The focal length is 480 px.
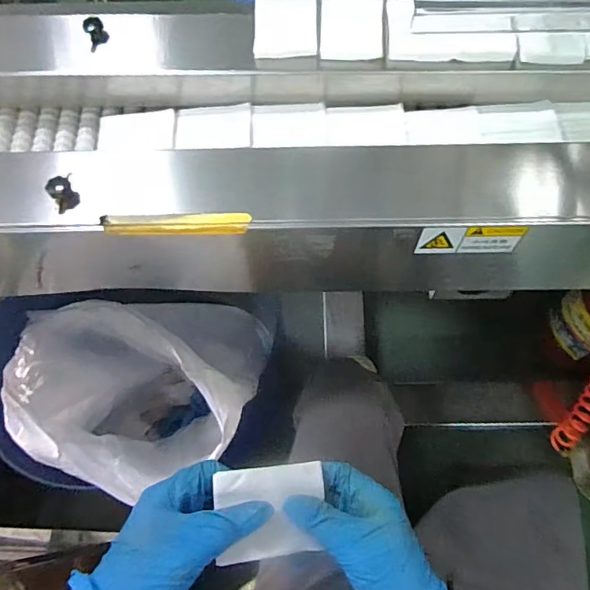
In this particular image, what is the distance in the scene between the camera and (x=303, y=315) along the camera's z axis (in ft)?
3.869

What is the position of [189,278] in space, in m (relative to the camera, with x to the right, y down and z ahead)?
(-0.165, -0.026, 0.751)

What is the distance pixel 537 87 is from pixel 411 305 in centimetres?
82.4

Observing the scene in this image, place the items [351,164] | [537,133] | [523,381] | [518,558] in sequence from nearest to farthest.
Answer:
[537,133] → [518,558] → [351,164] → [523,381]

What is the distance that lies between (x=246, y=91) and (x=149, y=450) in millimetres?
553

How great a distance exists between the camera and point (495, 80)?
1.907ft

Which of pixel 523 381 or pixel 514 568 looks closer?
pixel 514 568

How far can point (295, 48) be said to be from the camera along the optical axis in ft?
1.885

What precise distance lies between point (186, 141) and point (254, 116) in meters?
0.086

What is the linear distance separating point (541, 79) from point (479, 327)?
0.850 metres

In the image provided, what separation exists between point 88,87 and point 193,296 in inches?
16.90

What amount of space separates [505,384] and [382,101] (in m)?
0.961

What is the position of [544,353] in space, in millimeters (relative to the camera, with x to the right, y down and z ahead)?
(653, 154, 1249)

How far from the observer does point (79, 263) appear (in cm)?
74.6

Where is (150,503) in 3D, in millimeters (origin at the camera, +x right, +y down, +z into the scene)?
(-111, 160, 362)

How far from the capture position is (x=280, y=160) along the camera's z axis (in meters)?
0.977

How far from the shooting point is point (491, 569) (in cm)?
60.2

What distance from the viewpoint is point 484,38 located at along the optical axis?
546mm

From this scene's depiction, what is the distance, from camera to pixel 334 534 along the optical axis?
0.370m

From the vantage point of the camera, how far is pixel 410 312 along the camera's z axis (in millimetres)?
1362

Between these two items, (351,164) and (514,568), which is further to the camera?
(351,164)

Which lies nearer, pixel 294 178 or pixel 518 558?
pixel 518 558

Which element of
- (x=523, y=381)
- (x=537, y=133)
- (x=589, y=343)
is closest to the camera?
(x=537, y=133)
